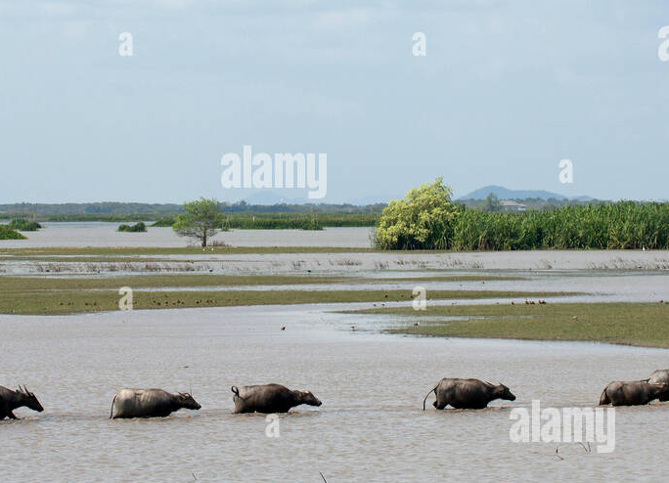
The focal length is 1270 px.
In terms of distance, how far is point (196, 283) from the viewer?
61.5 meters

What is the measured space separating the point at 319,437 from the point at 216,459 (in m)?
2.22

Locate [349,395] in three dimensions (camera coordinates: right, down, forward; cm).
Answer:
(29, 297, 2465)

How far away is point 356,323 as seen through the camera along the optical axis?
133 feet

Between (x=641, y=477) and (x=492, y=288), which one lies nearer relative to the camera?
(x=641, y=477)

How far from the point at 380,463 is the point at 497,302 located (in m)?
30.8

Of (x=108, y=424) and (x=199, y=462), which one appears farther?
(x=108, y=424)

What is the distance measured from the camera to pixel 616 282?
6347 cm

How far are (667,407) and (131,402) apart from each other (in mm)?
9508

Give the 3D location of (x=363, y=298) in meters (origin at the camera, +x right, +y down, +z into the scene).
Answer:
(1.16, 2.32, 51.76)

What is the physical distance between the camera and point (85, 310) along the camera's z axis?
4593cm

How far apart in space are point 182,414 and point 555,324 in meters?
18.9

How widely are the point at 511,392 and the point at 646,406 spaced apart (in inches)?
93.6

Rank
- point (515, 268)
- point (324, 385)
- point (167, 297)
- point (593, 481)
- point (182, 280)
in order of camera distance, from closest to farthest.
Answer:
point (593, 481), point (324, 385), point (167, 297), point (182, 280), point (515, 268)

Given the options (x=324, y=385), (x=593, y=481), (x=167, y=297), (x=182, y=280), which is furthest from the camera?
(x=182, y=280)

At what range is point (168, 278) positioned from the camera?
65.4m

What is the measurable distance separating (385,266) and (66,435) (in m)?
60.0

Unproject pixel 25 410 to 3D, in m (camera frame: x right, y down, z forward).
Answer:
(-5.63, 3.08, 23.08)

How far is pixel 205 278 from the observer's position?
65616 mm

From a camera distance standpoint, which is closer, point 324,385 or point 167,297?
point 324,385

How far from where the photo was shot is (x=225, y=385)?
85.0ft

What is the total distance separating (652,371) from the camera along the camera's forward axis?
2791 centimetres

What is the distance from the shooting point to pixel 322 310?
46.1 meters
